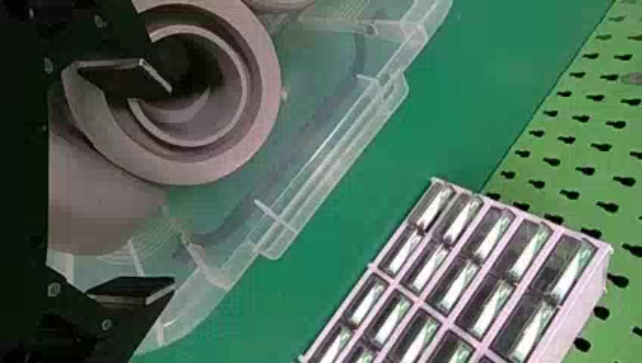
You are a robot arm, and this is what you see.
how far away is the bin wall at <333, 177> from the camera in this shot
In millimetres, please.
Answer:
188 mm, roughly.
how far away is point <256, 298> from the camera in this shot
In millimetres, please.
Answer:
373 mm, roughly.
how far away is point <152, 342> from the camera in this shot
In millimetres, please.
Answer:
154 mm, roughly.
